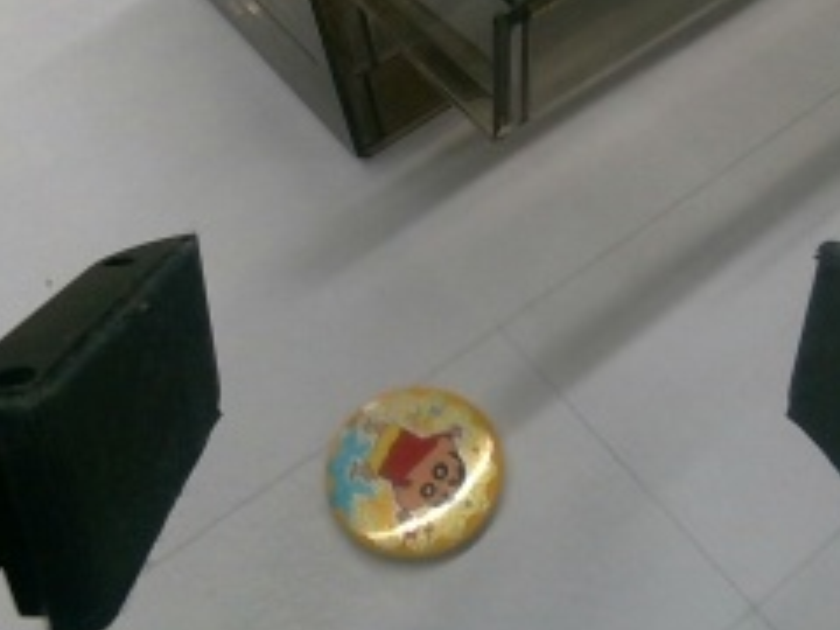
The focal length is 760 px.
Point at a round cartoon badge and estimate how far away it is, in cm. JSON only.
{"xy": [414, 449], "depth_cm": 18.7}
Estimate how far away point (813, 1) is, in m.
0.255
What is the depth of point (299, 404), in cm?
20.2
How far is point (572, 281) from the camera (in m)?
0.213
